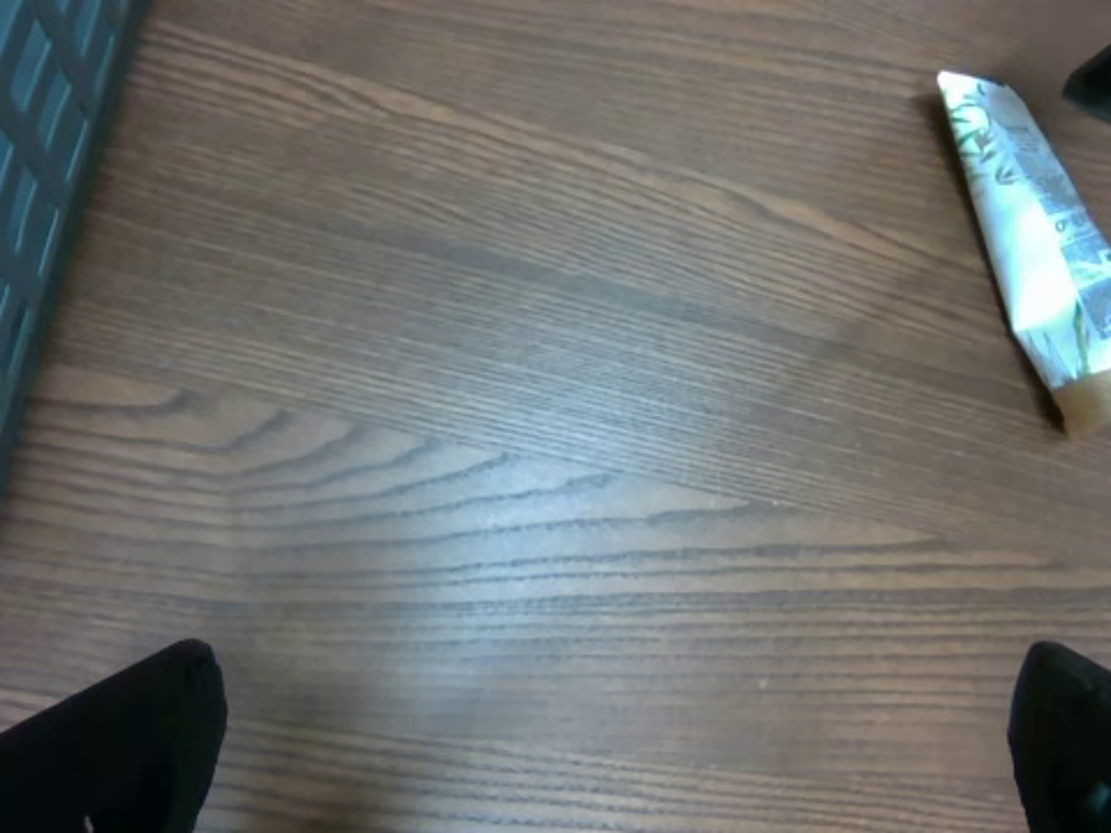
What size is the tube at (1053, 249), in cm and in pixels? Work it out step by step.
Physical size: about 19.9 cm
Endpoints: (1002, 85), (1108, 423)
Apparent size = sqrt((1108 - 1002)^2 + (423 - 85)^2) = 354 px
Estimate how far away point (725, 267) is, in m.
0.38
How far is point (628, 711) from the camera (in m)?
0.32
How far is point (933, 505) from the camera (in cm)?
38.2
